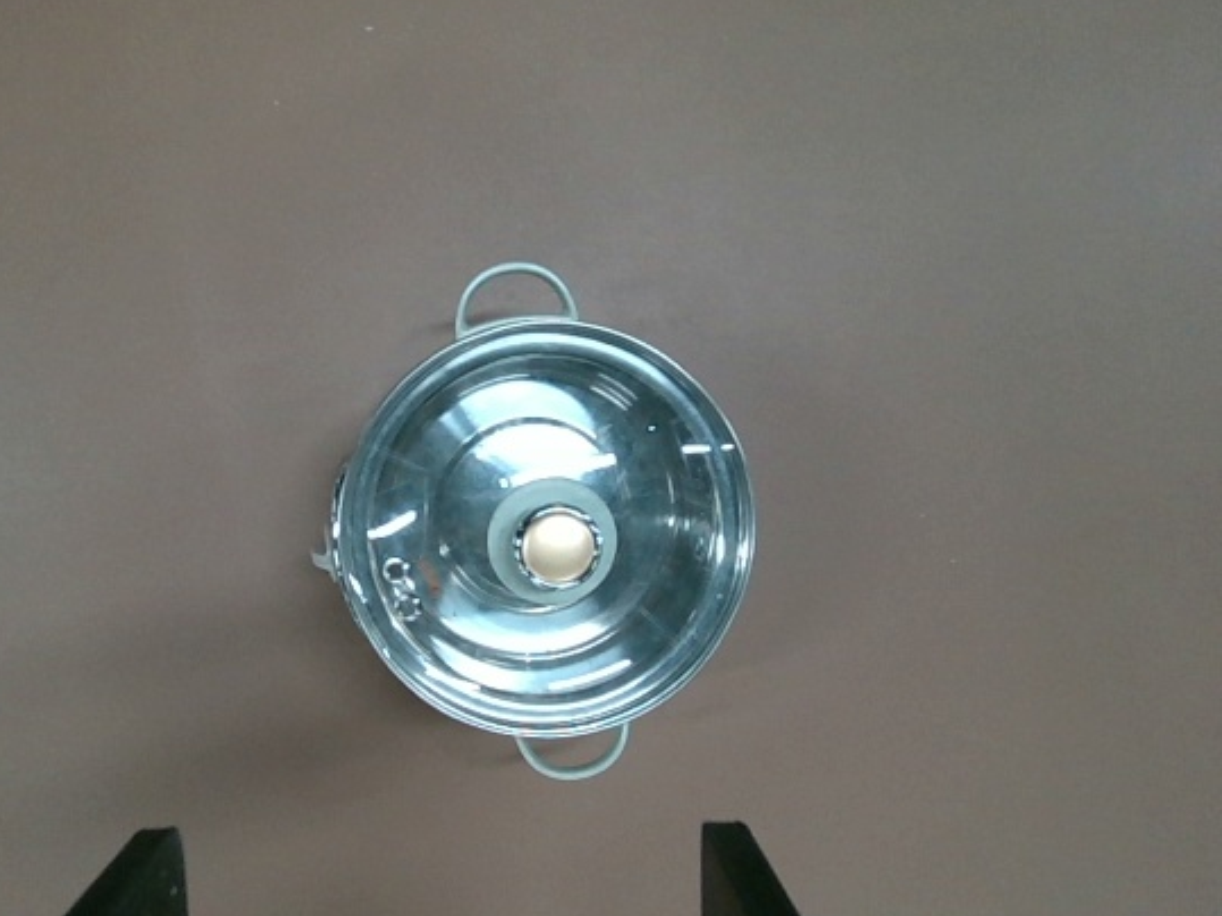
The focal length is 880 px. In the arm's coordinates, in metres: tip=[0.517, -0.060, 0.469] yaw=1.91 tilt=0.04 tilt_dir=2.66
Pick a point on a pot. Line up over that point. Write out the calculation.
Pot: pixel (547, 543)
Going straight down, the gripper lands at: (460, 556)
Offset right in the image ≈ 0.046 m
Offset up in the image ≈ 0.023 m
Image right, in the arm's axes = (cos(yaw), sin(yaw)) = (cos(1.91), sin(1.91)) = (-0.333, 0.943)
Image up, in the arm's axes = (-sin(yaw), cos(yaw)) = (-0.943, -0.333)
Move = offset right * image right + offset up * image up = 0.046 * (-0.333, 0.943) + 0.023 * (-0.943, -0.333) = (-0.037, 0.036) m
New position = tip + move = (0.517, -0.060) + (-0.037, 0.036) = (0.480, -0.024) m
Distance to move = sqrt((-0.037)^2 + 0.036^2) = 0.052 m
Already lined up (within 0.02 m)? 0.052 >= 0.02, so no
